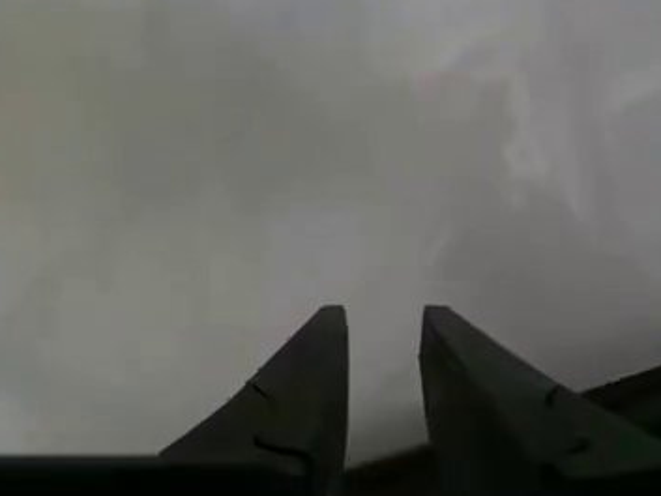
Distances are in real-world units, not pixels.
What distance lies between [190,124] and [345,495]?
4.53 inches

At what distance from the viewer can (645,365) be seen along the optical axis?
18.3 centimetres

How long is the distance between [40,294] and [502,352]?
0.428 feet

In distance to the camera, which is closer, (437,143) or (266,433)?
(266,433)

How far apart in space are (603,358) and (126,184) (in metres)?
0.146

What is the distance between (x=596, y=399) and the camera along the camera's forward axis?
18.0 cm

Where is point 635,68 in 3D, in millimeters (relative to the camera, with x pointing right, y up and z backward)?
(79, 46, -153)

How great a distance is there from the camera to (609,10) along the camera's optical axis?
0.148m

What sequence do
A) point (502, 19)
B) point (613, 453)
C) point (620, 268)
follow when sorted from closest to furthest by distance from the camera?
point (613, 453) → point (502, 19) → point (620, 268)

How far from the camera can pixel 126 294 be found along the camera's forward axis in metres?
0.166

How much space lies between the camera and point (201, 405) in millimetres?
179

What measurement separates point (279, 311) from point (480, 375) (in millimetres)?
100

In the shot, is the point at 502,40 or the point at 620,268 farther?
the point at 620,268

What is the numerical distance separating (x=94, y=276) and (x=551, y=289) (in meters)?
0.128

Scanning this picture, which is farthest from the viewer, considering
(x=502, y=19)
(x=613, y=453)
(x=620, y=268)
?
(x=620, y=268)

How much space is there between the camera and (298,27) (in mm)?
145

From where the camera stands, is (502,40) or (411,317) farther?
(411,317)

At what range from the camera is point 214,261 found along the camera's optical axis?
0.539 ft

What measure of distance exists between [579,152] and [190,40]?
0.105 meters

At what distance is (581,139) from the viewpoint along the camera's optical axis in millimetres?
159

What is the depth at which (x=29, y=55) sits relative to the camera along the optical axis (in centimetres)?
14.3

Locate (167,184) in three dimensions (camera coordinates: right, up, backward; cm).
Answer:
(-4.2, 1.7, -15.6)

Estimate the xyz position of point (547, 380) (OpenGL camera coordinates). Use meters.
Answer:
(0.027, -0.017, -0.076)
